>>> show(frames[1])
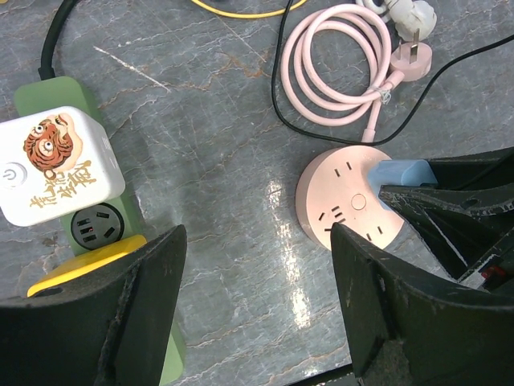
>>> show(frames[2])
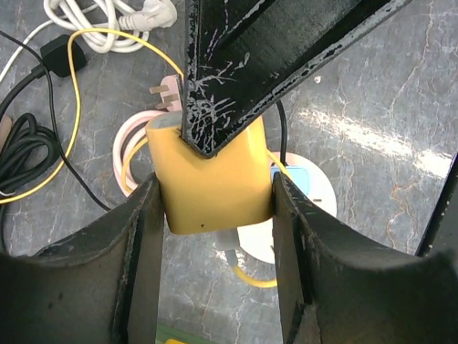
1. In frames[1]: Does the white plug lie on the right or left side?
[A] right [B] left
A
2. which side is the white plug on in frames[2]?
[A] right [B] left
B
